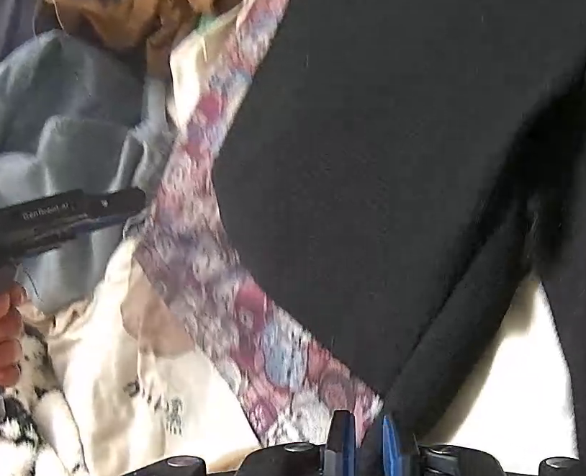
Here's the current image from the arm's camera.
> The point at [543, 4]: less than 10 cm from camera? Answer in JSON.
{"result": false}
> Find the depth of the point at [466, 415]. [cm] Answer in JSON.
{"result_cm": 18.3}
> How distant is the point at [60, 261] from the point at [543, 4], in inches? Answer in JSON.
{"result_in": 20.1}
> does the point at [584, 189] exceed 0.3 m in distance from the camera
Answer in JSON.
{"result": false}
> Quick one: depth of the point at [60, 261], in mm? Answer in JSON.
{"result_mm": 544}
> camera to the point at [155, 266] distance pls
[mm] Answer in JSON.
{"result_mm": 435}
